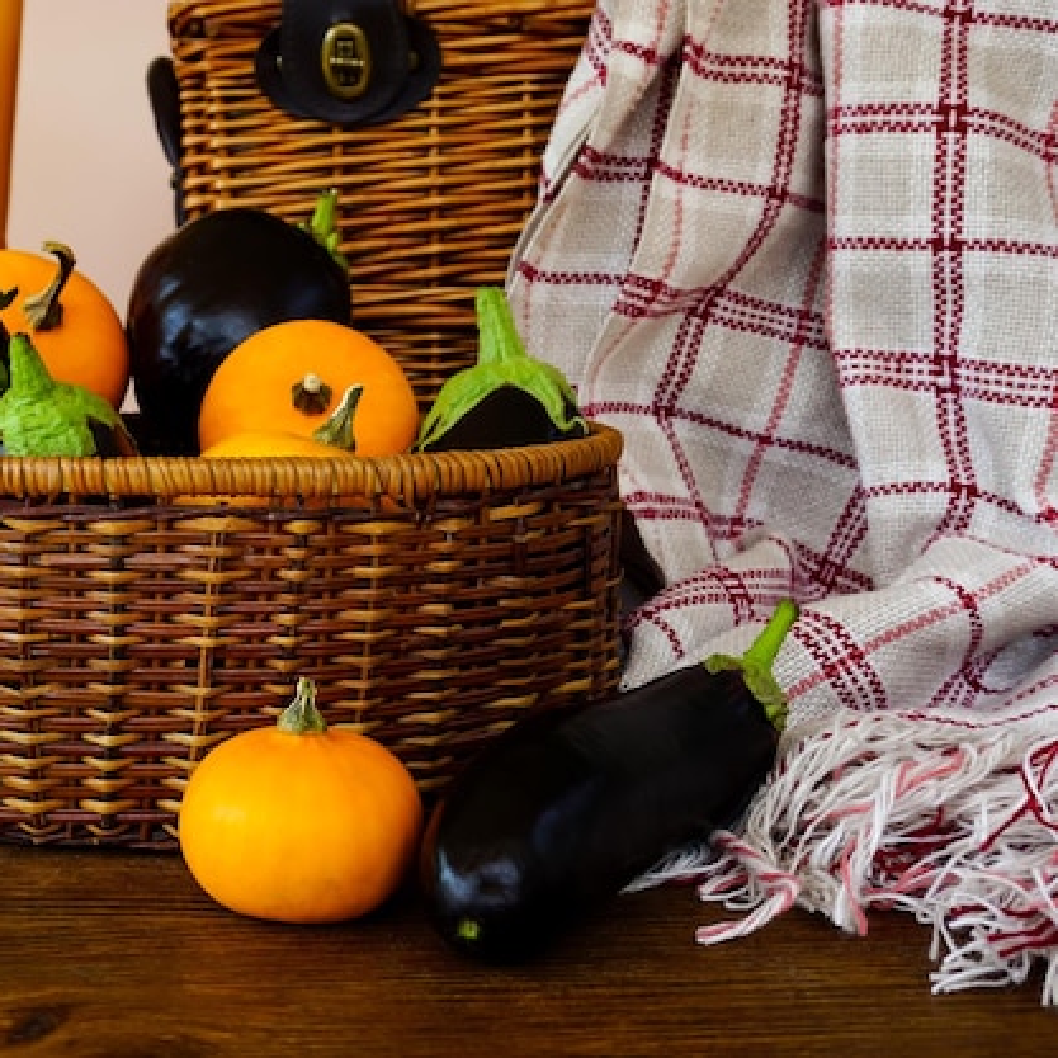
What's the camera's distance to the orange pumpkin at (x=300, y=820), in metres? 0.998 metres
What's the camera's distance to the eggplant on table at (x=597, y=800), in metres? 0.998 metres
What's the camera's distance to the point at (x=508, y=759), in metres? 1.005 metres
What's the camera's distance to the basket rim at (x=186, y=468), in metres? 1.042 metres
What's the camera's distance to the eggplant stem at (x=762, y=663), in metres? 1.105 metres
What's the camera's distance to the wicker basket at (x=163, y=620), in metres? 1.066 metres
